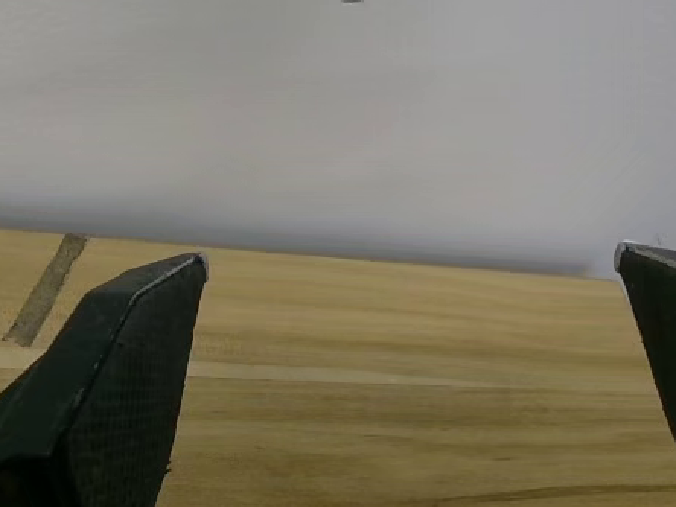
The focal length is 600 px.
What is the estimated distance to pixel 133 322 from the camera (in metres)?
0.074

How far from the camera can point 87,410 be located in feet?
0.209

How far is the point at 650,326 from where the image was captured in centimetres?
8.9

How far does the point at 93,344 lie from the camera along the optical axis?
6.9cm

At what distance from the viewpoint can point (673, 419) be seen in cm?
8.3

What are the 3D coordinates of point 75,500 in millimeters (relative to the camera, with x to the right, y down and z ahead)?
(-26, 25, 62)

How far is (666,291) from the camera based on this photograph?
0.085 m

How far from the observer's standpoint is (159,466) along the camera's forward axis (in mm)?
81

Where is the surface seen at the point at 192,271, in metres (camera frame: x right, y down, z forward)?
(-0.023, 0.003, 0.095)

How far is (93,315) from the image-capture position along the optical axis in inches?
2.90

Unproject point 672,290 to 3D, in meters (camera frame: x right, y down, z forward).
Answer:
(0.048, 0.005, 0.083)

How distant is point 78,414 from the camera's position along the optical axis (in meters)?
0.062
